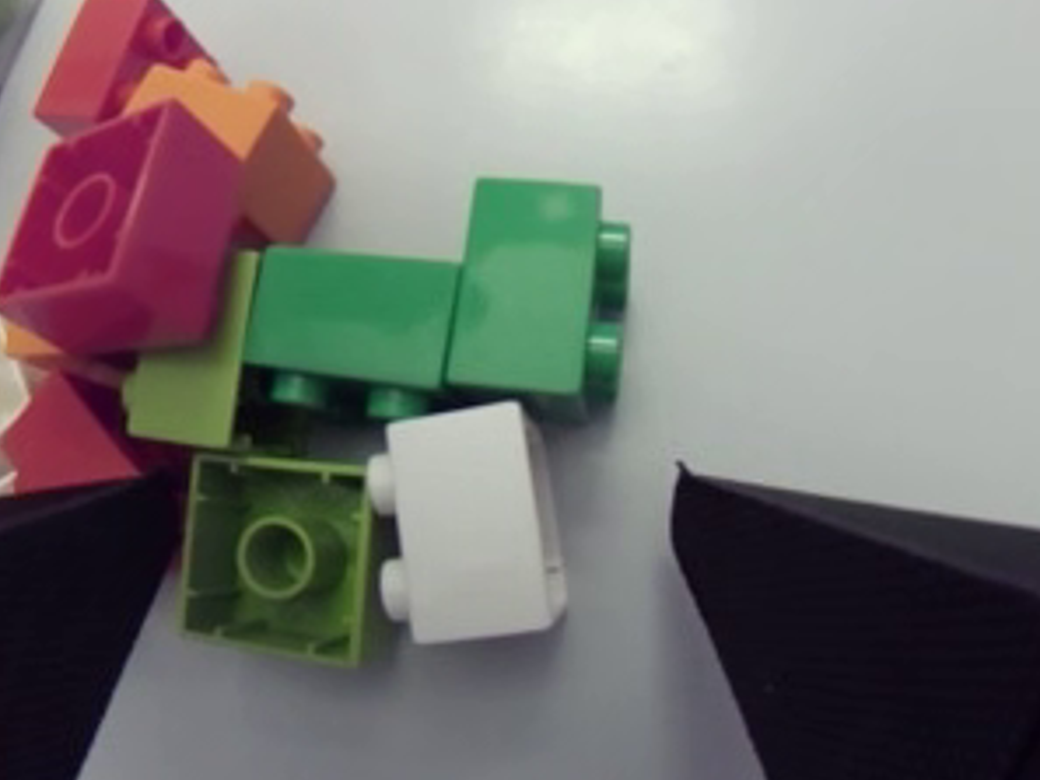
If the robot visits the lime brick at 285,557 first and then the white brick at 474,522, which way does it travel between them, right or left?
right
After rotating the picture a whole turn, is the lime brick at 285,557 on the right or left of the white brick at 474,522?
left
